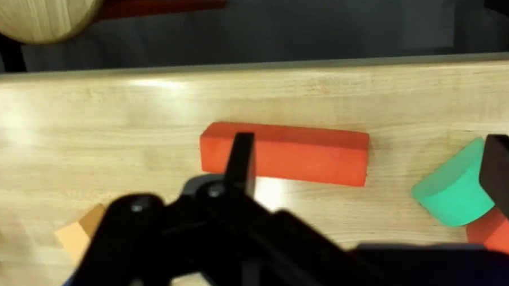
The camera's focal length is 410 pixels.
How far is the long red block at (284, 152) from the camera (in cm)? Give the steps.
Actual size ≈ 15.0 cm
Edges: (200, 144), (367, 160)
Size in pixels = √((367 - 200)² + (160 - 144)²) = 168 px
Distance = focal length · actual size / size in pixels = 410 · 15.0 / 168 = 36.6 cm
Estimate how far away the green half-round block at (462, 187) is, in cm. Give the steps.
Actual size ≈ 5.2 cm
Edges: (444, 163), (483, 214)
Size in pixels = √((483 - 444)² + (214 - 163)²) = 64 px
Distance = focal length · actual size / size in pixels = 410 · 5.2 / 64 = 33.3 cm
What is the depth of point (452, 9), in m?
1.29
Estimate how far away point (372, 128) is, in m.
0.38
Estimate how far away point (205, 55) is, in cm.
153.6
